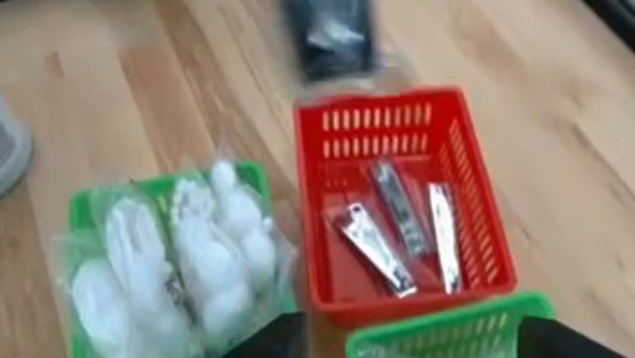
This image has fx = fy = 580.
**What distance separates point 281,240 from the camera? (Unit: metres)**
0.314 m

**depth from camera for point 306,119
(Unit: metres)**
0.395 m

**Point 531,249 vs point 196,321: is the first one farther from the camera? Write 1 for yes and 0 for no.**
1

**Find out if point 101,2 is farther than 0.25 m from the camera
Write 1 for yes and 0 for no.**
1

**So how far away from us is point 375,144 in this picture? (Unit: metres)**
0.420 m

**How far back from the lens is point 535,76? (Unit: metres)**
0.482 m

